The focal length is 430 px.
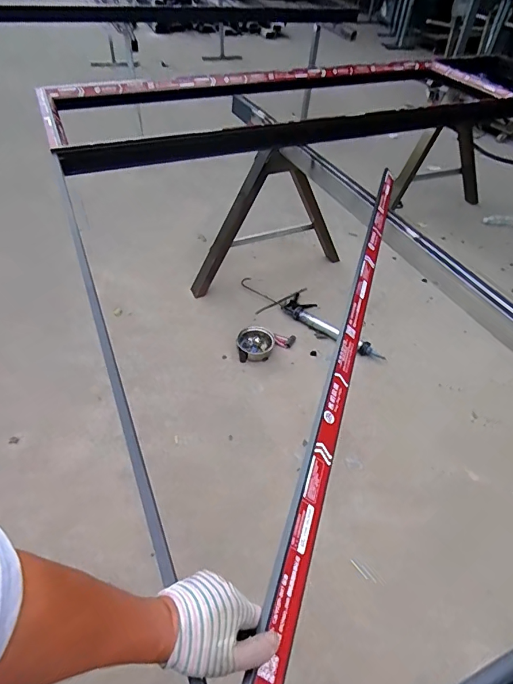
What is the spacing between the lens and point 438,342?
6.877ft

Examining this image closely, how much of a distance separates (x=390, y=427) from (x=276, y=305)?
2.601 feet

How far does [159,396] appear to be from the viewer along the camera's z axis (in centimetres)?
173.9

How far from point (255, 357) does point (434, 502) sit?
35.29 inches

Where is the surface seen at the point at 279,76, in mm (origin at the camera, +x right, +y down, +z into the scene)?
(112, -1310, 2121)

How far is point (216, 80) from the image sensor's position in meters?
2.021

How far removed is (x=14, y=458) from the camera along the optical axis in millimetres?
1557

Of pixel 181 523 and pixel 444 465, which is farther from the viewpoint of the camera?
pixel 444 465

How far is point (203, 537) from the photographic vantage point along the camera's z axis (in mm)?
1419

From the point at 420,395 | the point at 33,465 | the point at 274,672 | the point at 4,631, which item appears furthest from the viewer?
the point at 420,395

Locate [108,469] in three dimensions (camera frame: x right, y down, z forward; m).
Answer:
(-0.537, 0.466, 1.566)

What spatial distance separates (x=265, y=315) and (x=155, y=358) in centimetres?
56.5

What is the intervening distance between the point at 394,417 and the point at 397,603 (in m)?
0.685

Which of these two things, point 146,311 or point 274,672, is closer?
point 274,672

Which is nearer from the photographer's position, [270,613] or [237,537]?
[270,613]

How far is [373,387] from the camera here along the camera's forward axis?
1.869 m

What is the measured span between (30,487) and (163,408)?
1.711ft

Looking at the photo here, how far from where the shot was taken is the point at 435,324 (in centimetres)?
215.9

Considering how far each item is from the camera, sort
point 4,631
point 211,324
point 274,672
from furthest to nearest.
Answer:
1. point 211,324
2. point 274,672
3. point 4,631

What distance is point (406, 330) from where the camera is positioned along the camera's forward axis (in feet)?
7.139

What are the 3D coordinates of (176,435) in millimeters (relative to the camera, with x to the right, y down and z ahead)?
(-303, 353, 1625)

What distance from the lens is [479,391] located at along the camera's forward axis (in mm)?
1843

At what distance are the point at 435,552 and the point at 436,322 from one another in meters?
1.153
